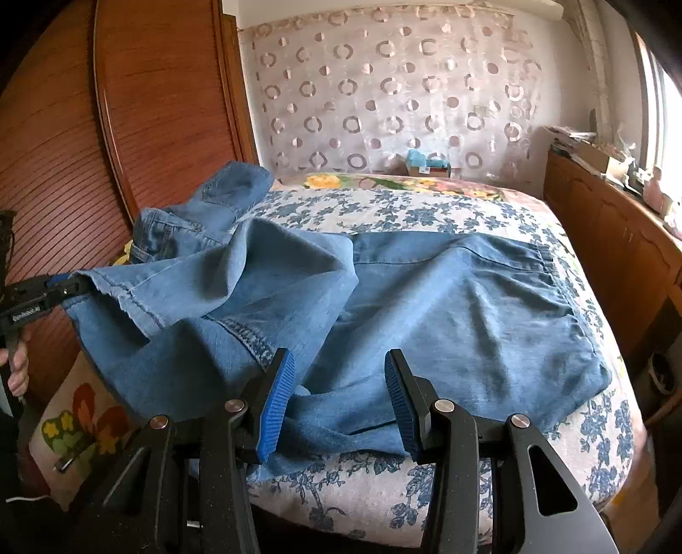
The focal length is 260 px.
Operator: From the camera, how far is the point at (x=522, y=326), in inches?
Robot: approx. 8.4 inches
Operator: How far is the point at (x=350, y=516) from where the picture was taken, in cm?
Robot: approx. 12.1 centimeters
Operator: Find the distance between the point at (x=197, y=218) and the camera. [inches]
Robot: approx. 14.8 inches
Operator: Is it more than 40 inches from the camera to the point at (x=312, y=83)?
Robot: yes
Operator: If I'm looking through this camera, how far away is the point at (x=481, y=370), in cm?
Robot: approx. 18.5 centimeters
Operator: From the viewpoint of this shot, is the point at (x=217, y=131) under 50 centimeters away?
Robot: no
